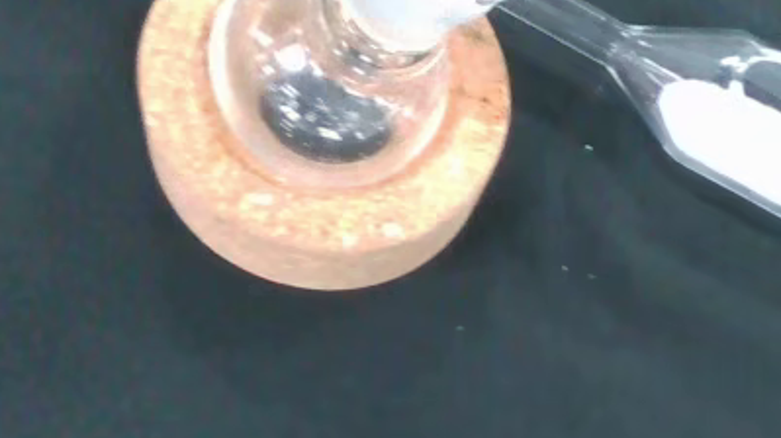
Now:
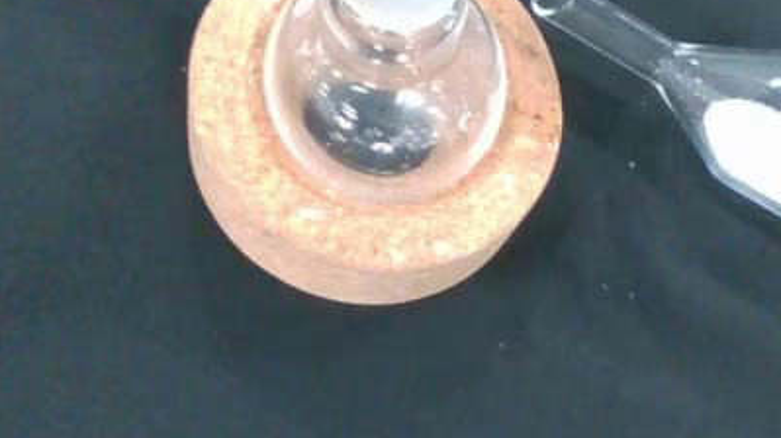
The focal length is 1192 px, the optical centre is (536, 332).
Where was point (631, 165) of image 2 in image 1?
[587, 148]
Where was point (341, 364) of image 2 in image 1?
[301, 349]
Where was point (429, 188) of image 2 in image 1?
[378, 172]
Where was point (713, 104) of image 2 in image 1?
[667, 85]
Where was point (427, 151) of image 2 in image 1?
[376, 137]
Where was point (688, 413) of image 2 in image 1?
[649, 389]
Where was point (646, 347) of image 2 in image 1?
[607, 325]
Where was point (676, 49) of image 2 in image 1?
[626, 32]
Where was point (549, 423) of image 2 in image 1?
[510, 402]
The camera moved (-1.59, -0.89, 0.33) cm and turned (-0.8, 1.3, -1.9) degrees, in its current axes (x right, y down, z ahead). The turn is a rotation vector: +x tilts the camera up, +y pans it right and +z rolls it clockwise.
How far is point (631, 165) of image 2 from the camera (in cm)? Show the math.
Match in image 1: (587, 148)
Lens distortion: small
With the camera's turn undone = (587, 148) rotated by (0.8, -1.3, 1.9) degrees = (566, 132)
Parallax in x = 566 − 631 = -65 px
Pixels from centre = 566 − 536 = 30 px
Depth = (focal length × move right − pixels from centre × move ahead) ÷ parallax = (1192 × (-1.59) − 30 × 0.33) ÷ (-65) = (-1895.28 − 9.9) ÷ (-65) = -1905.18 ÷ (-65) = 29.3 cm
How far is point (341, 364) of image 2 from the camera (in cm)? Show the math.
Match in image 1: (301, 349)
Lens distortion: small
With the camera's turn undone = (301, 349) rotated by (0.8, -1.3, 1.9) degrees = (273, 324)
Parallax in x = 273 − 341 = -68 px
Pixels from centre = 273 − 536 = -263 px
Depth = (focal length × move right − pixels from centre × move ahead) ÷ parallax = (1192 × (-1.59) − (-263) × 0.33) ÷ (-68) = (-1895.28 − (-86.79)) ÷ (-68) = -1808.49 ÷ (-68) = 26.6 cm
